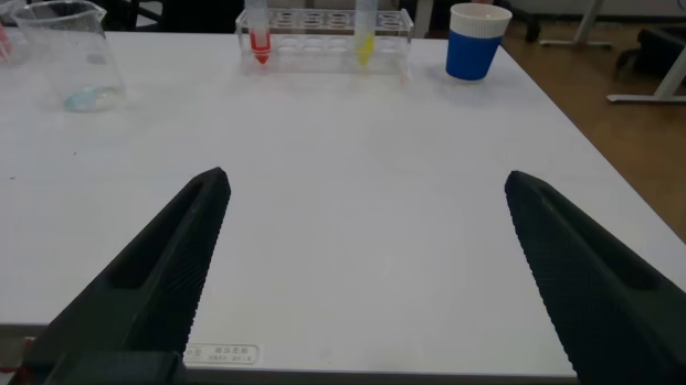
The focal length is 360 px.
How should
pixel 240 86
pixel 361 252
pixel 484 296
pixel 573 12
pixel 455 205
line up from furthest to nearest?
pixel 573 12, pixel 240 86, pixel 455 205, pixel 361 252, pixel 484 296

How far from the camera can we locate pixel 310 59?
1.723ft

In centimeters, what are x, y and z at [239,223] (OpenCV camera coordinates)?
(-8.8, 2.6, 30.3)

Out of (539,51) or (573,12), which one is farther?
(573,12)

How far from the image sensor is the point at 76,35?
379 millimetres

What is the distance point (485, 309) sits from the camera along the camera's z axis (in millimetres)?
249

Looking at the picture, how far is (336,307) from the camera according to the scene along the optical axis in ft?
0.810

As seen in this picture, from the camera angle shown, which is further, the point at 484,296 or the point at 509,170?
the point at 509,170

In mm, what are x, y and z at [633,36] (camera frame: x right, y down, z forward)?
(2383, -1277, 2938)

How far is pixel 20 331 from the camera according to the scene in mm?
232

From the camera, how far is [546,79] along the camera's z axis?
2.263 meters

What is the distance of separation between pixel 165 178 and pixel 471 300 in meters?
0.293

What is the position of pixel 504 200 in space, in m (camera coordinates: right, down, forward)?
(0.150, 0.007, 0.333)

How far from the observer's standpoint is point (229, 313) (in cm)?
24.1

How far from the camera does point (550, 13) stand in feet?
10.523

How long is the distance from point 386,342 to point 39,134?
17.10 inches

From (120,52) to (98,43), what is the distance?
0.642 ft

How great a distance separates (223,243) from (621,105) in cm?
248.9

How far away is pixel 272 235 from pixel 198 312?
8.1 centimetres

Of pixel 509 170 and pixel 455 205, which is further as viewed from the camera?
pixel 509 170

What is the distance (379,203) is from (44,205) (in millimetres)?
297

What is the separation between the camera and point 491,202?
33.1cm

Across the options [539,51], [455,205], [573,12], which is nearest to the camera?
[455,205]
